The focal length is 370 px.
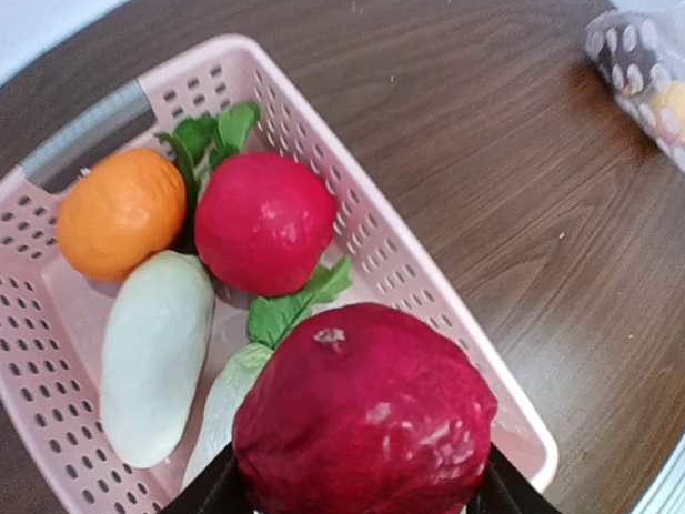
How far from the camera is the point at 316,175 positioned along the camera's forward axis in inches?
7.83

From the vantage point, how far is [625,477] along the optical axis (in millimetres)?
234

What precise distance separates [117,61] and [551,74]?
42.4 cm

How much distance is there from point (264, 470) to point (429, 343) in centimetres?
4.5

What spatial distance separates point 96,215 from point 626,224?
422mm

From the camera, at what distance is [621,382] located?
0.253 meters

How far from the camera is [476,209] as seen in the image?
268 millimetres

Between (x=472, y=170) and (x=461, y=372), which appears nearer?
(x=461, y=372)

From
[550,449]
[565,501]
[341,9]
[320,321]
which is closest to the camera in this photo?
[320,321]

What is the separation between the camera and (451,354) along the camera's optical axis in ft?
0.257

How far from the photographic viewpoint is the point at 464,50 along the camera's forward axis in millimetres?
307

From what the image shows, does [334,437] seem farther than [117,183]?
No

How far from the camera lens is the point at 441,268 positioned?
0.254 metres

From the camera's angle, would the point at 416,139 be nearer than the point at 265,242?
No

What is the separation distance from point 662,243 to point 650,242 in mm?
25

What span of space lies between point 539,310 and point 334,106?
8.74 inches

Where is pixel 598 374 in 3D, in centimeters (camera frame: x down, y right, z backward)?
(9.8, 21.5, -25.2)

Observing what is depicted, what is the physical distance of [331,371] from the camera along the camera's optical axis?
72 mm

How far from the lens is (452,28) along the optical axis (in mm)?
313

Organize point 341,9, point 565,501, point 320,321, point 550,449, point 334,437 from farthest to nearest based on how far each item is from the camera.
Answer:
point 341,9 > point 565,501 > point 550,449 > point 320,321 > point 334,437

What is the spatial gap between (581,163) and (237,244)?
31.3cm

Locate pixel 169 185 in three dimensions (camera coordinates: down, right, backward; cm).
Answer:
(-3.8, -9.3, -18.4)

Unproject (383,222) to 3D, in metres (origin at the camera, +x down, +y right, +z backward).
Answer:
(-0.016, 0.019, -0.169)
